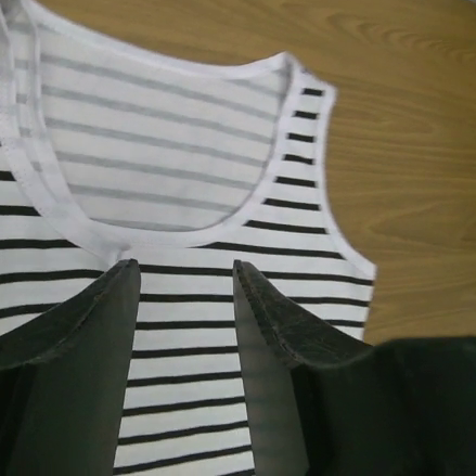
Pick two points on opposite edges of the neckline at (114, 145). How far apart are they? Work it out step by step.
Real size ≈ 13.1 cm
Endpoints: (84, 249), (142, 49)
Size in the image = √((142 - 84)² + (249 - 49)²) = 208 px
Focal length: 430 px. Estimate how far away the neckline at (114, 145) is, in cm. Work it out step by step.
Depth = focal length · real size / size in the image = 430 · 13.1 / 208 = 27.1 cm
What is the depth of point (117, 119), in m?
0.262
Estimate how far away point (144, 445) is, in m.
0.274
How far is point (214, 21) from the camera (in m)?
0.294
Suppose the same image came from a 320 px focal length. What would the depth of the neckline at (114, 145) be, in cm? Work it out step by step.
Depth = focal length · real size / size in the image = 320 · 13.1 / 208 = 20.2 cm
